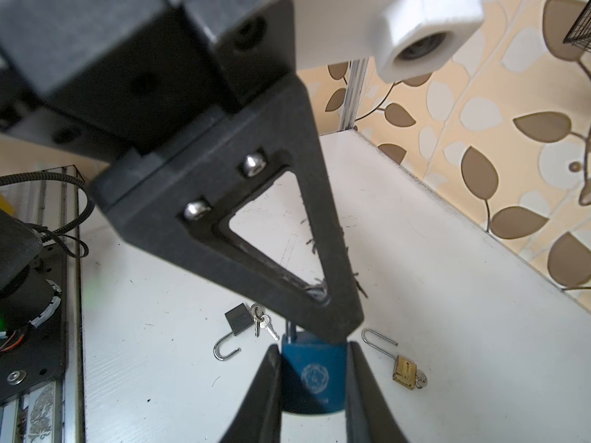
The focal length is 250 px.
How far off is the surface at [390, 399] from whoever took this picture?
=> Around 30.7 centimeters.
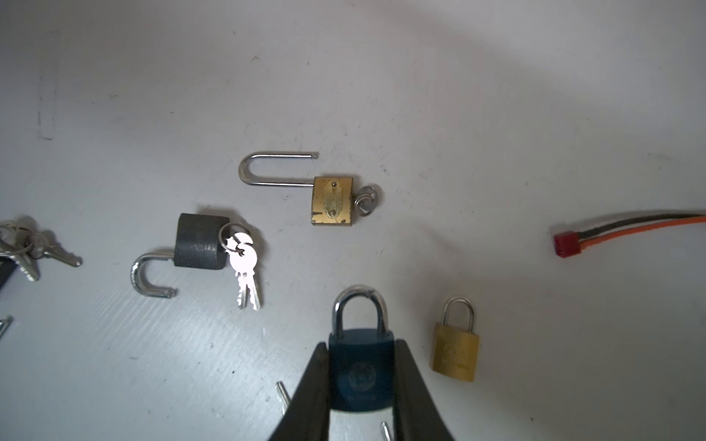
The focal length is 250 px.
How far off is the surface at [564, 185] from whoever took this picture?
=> Around 16.9 centimeters.
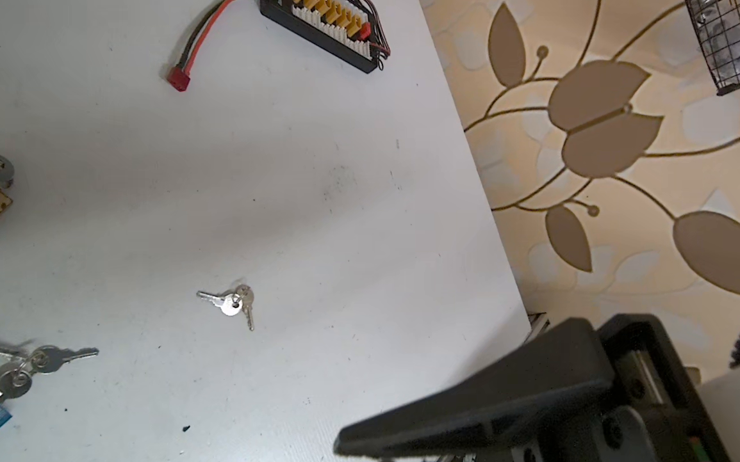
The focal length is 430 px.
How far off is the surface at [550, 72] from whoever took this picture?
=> Around 61.1 centimeters.
